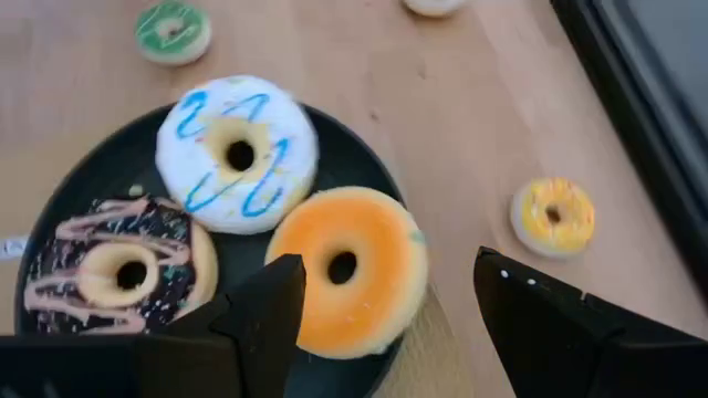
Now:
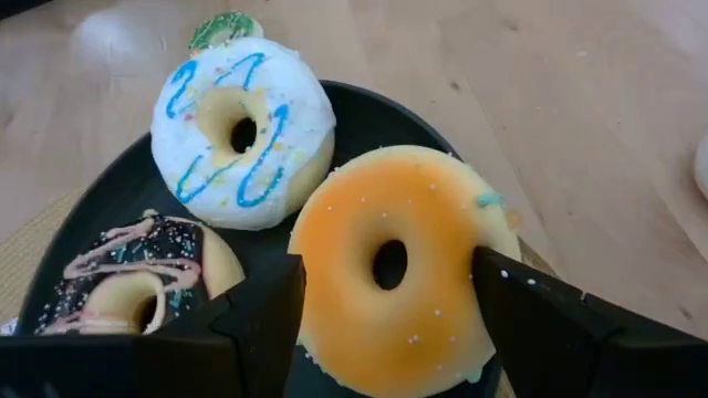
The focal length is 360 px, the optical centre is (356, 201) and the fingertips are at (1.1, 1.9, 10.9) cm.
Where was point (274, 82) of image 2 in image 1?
[276, 119]
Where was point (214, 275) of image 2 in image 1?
[200, 258]
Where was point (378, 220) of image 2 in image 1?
[343, 239]
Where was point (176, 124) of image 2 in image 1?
[186, 144]
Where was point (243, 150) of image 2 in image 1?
[244, 169]
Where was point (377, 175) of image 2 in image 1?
[348, 206]
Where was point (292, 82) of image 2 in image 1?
[291, 121]
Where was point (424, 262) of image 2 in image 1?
[370, 271]
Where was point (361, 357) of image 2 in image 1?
[319, 328]
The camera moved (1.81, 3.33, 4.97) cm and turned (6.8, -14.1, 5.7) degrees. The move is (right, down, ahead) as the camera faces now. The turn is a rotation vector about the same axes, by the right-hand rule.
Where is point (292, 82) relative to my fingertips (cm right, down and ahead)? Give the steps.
Match in image 1: (291, 121)
Lens distortion: small
Without the rotation = (291, 121) rotated by (-6.8, 14.1, -5.7) degrees = (375, 168)
Shift in y = 168 - 82 = 86 px
Pixels from centre = 168 - 201 = -33 px
Depth = (focal length · move down - pixels from centre · move ahead) / shift = (360 · 3.33 - (-33) · 4.97) / 86 = (1198.8 - (-164.01)) / 86 = 1362.81 / 86 = 15.8 cm
Right of the camera = (x - centre x) · depth / focal length = (292 - 356) · 15.8 / 360 = -2.8 cm
Down from the camera = (y - centre y) · depth / focal length = (82 - 201) · 15.8 / 360 = -5.2 cm
Offset = (right, down, depth) - fingertips = (-2.8, -5.2, 15.8) - (1.1, 1.9, 10.9) = (-3.9, -7.1, 4.9) cm
Is that point where the fingertips would close? no
